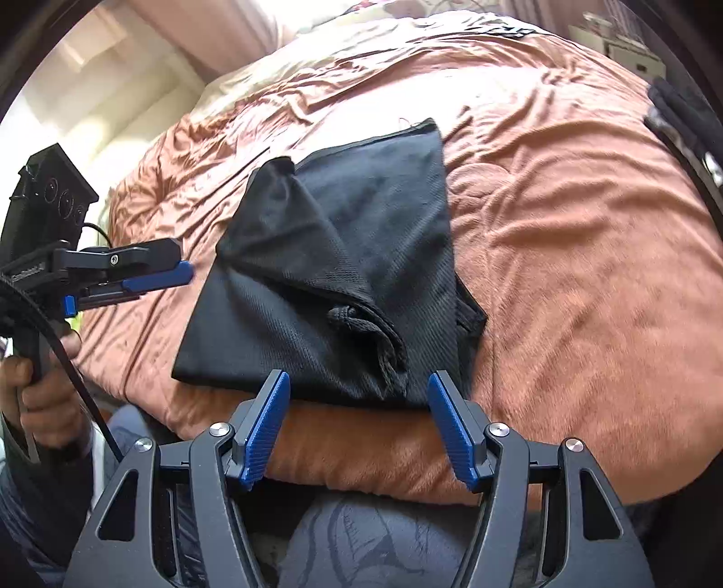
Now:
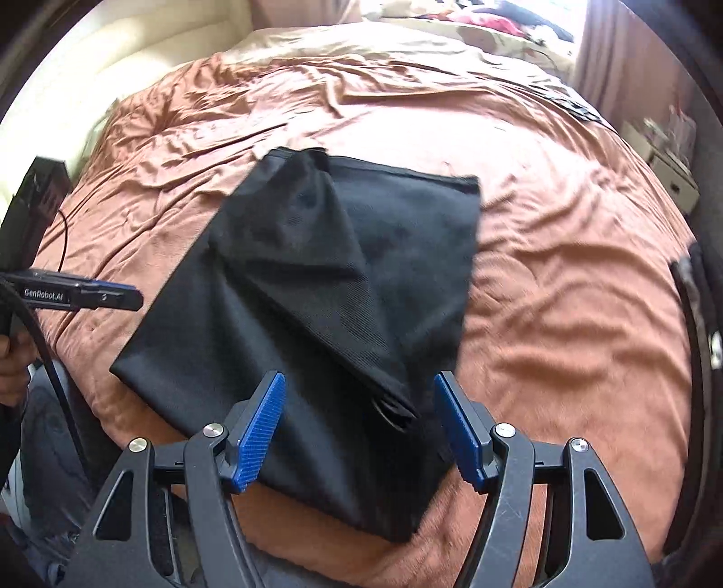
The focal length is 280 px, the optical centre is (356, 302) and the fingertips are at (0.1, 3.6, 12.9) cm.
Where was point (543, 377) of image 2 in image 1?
[542, 240]
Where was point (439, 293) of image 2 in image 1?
[422, 207]
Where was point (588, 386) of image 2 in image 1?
[593, 237]
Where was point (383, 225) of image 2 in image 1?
[365, 181]
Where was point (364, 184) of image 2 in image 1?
[339, 162]
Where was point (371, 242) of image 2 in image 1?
[359, 195]
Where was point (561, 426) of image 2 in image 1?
[579, 277]
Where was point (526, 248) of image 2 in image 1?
[491, 151]
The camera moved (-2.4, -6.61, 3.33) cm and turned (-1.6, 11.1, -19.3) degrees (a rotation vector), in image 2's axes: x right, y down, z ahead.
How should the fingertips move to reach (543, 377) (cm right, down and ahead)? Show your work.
Match in image 1: (542, 240)
Lens distortion: too large to triangulate
Estimated depth ≈ 17.7 cm
Right of the camera ≈ 14.7 cm
Down from the camera ≈ 5.9 cm
From the fingertips = (right, down, depth) − fingertips = (14.7, 5.9, 17.7) − (0.1, 3.6, 12.9) = (14.6, 2.3, 4.8) cm
Between the fingers? no
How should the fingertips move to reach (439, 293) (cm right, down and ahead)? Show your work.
Match in image 1: (422, 207)
Lens distortion: small
With the camera's turn undone = (422, 207) rotated by (1.6, -11.1, 19.3) degrees = (396, 220)
Shift in y = 220 − 293 = -73 px
Pixels from centre = 220 − 302 = -82 px
Depth = (focal length × move down − pixels from centre × move ahead) / shift = (280 × (-6.61) − (-82) × 3.33) / (-73) = (-1850.8 − (-273.06)) / (-73) = -1577.74 / (-73) = 21.6 cm
Right of the camera ≈ 6.6 cm
Down from the camera ≈ -0.7 cm
From the fingertips = (right, down, depth) − fingertips = (6.6, -0.7, 21.6) − (0.1, 3.6, 12.9) = (6.5, -4.3, 8.7) cm
Between the fingers? no
